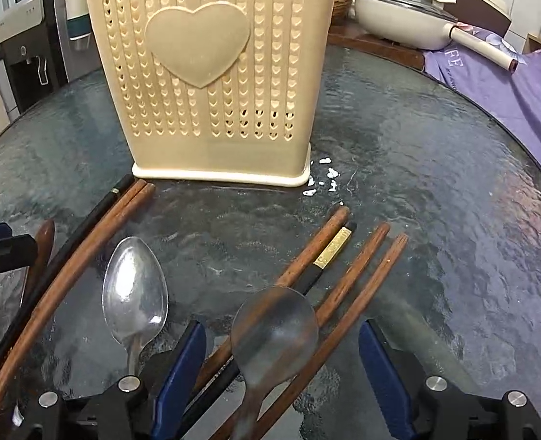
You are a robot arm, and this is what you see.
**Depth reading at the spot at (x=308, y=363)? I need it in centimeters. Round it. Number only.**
12

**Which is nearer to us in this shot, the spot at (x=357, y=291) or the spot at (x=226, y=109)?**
spot at (x=357, y=291)

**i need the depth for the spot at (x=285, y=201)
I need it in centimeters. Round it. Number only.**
19

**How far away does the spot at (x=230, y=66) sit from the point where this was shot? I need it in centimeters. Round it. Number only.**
15

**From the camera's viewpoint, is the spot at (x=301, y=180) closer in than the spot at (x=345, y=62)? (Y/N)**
Y

